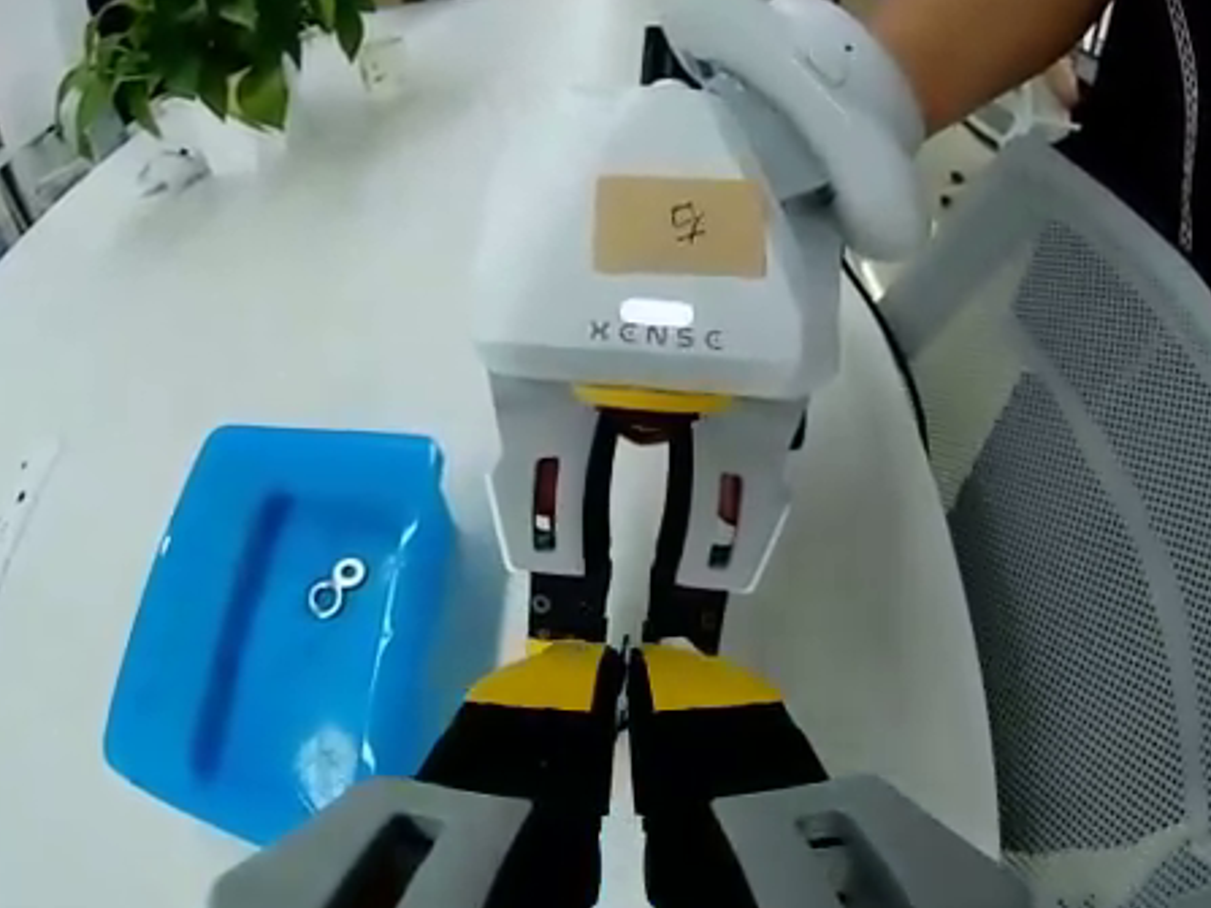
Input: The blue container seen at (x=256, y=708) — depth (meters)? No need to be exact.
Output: About 0.18 meters
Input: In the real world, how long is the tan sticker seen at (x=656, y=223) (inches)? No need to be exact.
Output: About 1 inch
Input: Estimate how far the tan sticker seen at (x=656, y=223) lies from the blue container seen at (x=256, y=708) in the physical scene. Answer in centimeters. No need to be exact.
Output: About 24 centimeters
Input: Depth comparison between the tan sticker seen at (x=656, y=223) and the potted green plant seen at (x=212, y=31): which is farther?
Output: The potted green plant
